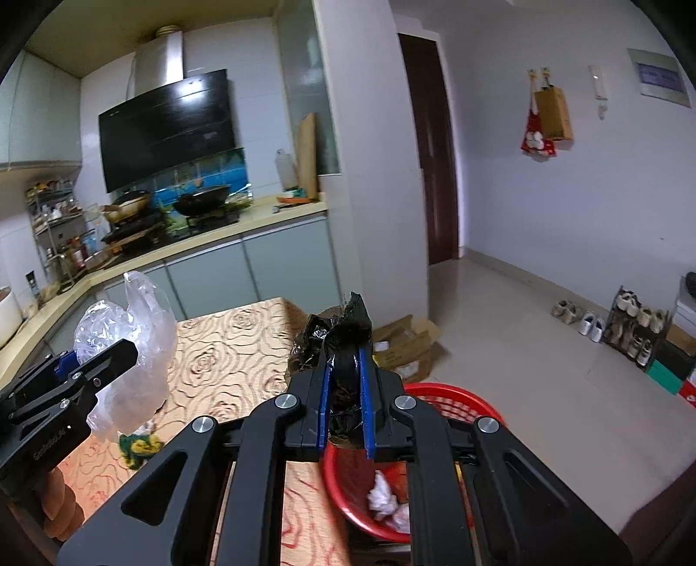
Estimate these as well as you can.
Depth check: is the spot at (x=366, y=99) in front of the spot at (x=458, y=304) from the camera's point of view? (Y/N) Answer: Y
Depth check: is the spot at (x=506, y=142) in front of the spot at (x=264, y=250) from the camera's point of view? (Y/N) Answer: N
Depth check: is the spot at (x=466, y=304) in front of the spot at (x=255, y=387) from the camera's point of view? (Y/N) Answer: N
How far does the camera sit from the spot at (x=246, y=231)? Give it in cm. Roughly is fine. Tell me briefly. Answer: The camera is 105 cm from the spot at (x=246, y=231).
